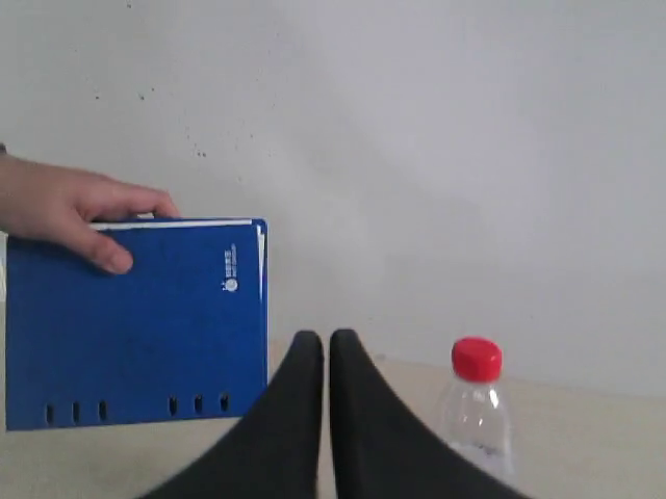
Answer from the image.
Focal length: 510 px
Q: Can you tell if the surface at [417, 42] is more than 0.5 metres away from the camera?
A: Yes
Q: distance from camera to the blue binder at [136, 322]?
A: 35.5 centimetres
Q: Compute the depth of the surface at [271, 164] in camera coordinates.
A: 74.7 centimetres
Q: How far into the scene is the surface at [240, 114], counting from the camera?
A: 73.9 centimetres
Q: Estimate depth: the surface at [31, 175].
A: 33.5 centimetres
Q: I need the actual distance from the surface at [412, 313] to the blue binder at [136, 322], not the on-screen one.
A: 46.2 centimetres
